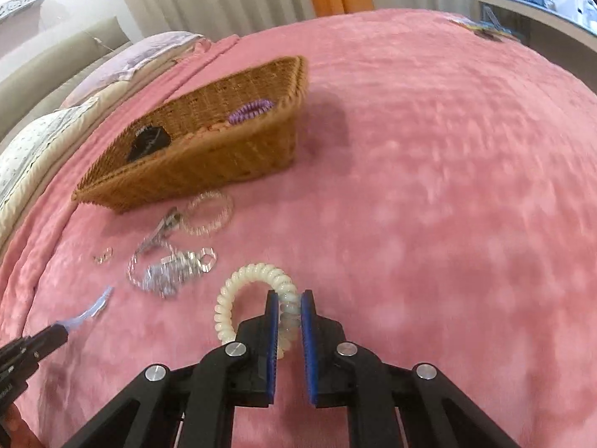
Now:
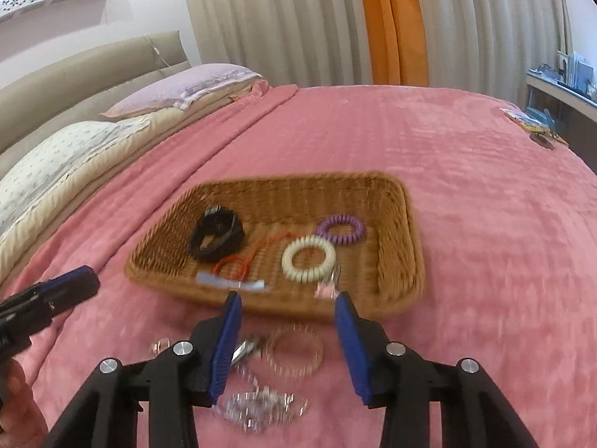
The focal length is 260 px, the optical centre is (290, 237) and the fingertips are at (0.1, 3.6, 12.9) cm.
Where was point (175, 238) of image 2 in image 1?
[115, 166]
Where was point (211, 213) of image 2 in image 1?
[140, 132]
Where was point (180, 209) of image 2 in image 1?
[118, 143]
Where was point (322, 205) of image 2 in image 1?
[237, 100]
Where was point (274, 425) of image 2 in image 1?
[187, 283]
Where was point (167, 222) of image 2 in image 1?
[107, 154]
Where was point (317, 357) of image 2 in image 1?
[228, 211]
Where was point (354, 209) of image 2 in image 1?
[265, 94]
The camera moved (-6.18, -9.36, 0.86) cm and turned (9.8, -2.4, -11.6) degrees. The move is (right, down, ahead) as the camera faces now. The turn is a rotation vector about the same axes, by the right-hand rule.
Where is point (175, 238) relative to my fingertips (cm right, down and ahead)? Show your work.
Match in image 1: (115, 166)
Lens distortion: too large to triangulate
Depth by eye ≈ 30.6 cm
Right of the camera ≈ -14.6 cm
Down from the camera ≈ 0.1 cm
Offset = (right, down, depth) − fingertips = (-14.6, 0.1, 30.6) − (0.1, 3.6, 12.9) = (-14.7, -3.5, 17.7) cm
Between the fingers? no
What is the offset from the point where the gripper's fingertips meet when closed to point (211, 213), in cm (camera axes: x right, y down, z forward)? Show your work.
Match in image 1: (140, 132)
Lens distortion: too large to triangulate
Depth by eye ≈ 29.8 cm
Right of the camera ≈ -9.3 cm
Down from the camera ≈ -2.9 cm
Offset = (right, down, depth) − fingertips = (-9.3, -2.9, 29.8) − (0.1, 3.6, 12.9) = (-9.4, -6.5, 16.9) cm
Between the fingers? no
